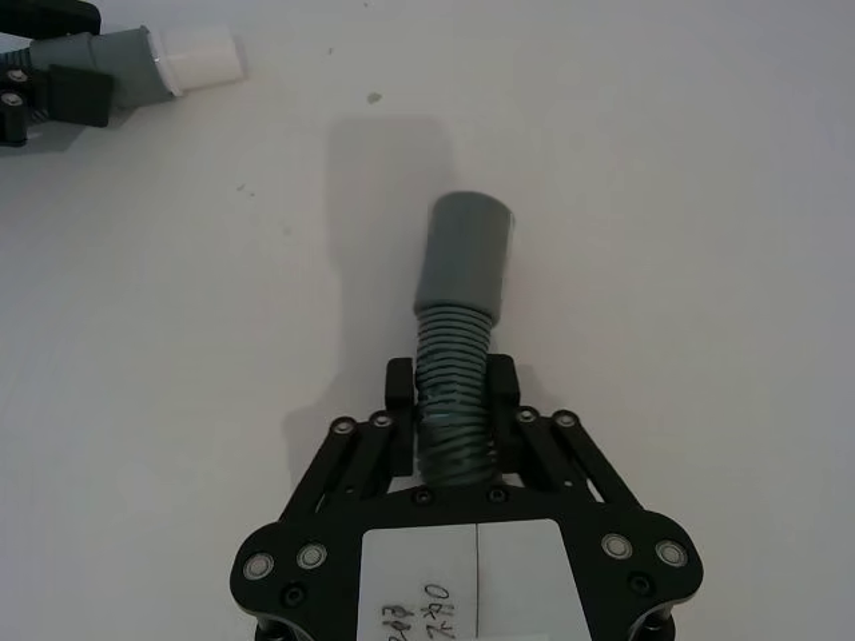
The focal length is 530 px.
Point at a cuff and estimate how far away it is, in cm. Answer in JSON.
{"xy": [466, 255], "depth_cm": 16.3}
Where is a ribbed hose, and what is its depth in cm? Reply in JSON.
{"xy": [450, 350], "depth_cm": 15.8}
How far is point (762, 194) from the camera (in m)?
0.171
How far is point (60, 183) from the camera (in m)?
0.169
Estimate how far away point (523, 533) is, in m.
0.104
